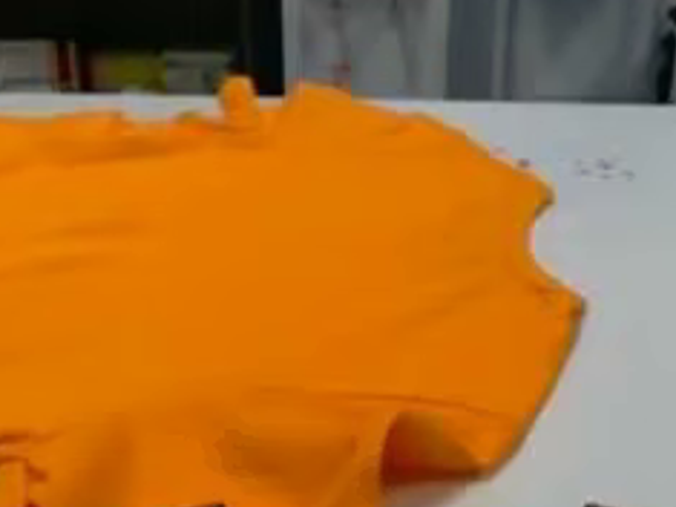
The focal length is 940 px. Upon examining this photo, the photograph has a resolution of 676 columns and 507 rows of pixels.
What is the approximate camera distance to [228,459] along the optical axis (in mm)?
335

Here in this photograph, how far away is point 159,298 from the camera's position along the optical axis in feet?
1.499

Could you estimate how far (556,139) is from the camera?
684mm

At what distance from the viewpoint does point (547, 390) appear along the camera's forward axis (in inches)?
14.99

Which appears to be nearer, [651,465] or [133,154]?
[651,465]

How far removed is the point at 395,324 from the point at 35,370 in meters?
0.158

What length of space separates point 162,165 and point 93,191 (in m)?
0.059

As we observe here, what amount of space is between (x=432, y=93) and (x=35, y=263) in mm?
1335

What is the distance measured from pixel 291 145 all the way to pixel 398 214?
5.57 inches

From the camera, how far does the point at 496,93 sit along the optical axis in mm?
2037

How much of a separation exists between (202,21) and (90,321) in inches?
68.28

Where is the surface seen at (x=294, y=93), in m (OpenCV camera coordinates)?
(-0.033, -0.124, 0.744)

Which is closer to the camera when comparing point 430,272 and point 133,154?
point 430,272

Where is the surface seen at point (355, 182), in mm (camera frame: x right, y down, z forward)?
(11, -44, 600)

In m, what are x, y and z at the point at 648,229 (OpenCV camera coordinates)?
(0.177, -0.014, 0.535)

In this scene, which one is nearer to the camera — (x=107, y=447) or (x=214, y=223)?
(x=107, y=447)

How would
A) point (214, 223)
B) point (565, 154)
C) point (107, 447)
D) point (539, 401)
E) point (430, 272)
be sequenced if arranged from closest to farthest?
point (107, 447)
point (539, 401)
point (430, 272)
point (214, 223)
point (565, 154)

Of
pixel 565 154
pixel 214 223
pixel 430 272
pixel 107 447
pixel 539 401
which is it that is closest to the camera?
pixel 107 447

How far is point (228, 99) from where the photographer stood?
2.407 ft

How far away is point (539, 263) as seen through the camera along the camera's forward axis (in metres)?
0.495

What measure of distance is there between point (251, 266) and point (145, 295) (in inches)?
2.34

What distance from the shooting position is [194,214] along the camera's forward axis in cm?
55.4

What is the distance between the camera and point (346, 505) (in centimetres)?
30.2
